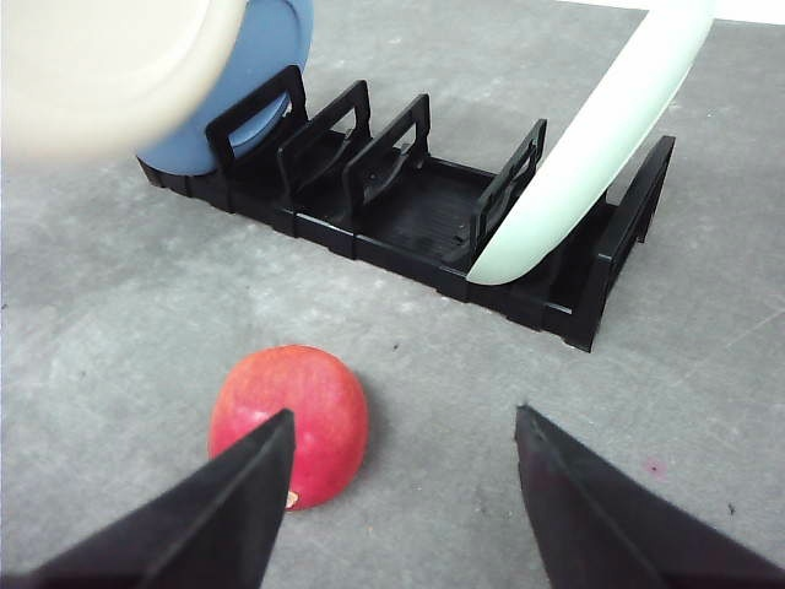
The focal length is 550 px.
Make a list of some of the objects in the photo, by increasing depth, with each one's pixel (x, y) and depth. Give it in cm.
- cream white plate: [620, 113], 22.0 cm
- red apple: [326, 401], 25.6 cm
- cream white plate: [81, 77], 29.4 cm
- blue plate: [275, 34], 41.3 cm
- black dish rack: [384, 201], 43.4 cm

